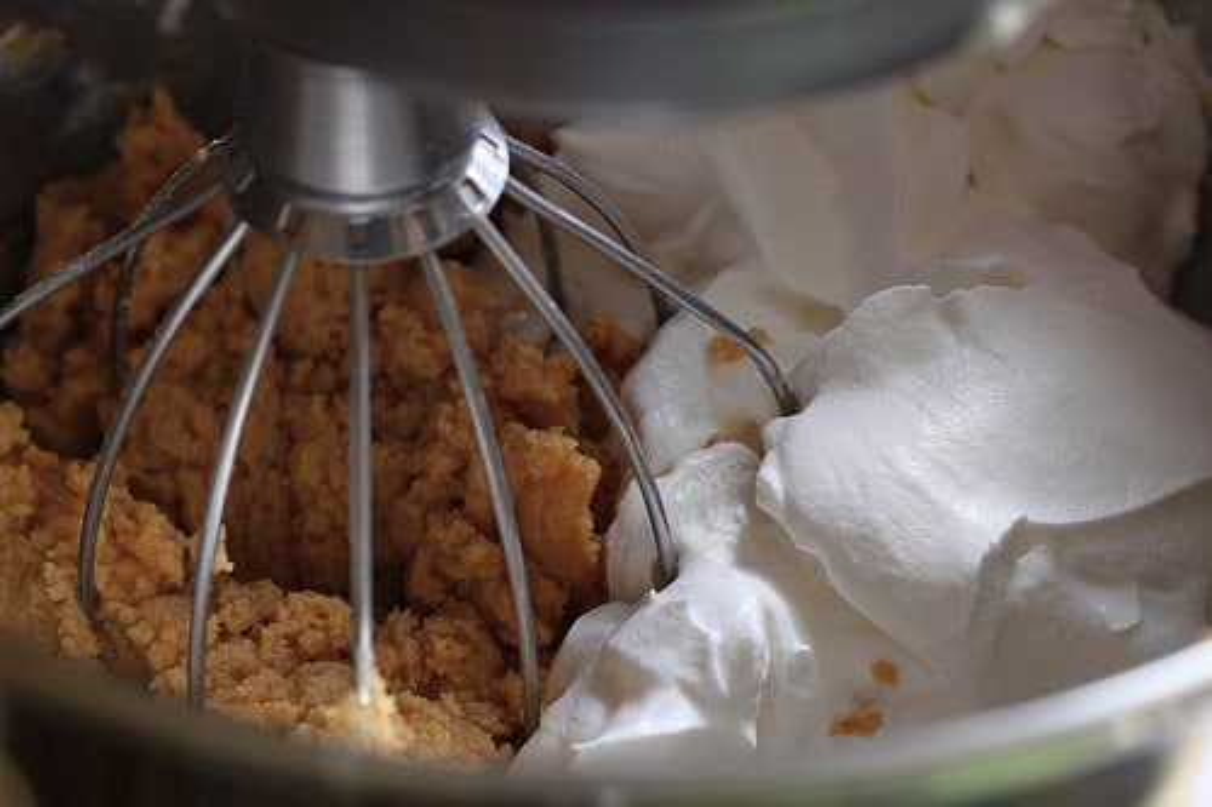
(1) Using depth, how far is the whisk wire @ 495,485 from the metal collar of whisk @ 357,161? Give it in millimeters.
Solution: About 62 mm.
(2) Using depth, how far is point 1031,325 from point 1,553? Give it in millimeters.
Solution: About 188 mm.
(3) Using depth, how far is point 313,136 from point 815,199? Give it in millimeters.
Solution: About 147 mm.
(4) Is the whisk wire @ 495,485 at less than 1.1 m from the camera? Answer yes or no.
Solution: Yes
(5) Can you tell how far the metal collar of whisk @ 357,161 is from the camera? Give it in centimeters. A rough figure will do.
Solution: Depth: 46 cm.
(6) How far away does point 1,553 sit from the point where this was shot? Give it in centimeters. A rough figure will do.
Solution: Looks like 54 cm.
